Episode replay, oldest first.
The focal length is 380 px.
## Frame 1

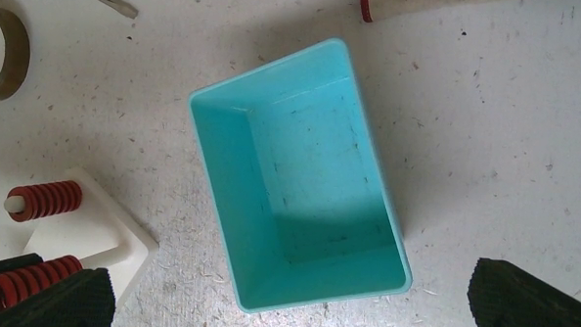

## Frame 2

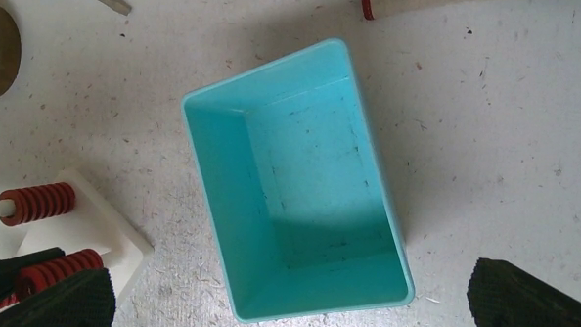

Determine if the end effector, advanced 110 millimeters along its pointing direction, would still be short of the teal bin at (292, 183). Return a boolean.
true
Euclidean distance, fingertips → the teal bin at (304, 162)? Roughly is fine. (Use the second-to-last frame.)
197 millimeters
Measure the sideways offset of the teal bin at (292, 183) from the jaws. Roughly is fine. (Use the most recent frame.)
right 6 millimeters
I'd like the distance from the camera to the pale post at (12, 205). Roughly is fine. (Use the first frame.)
311 millimeters
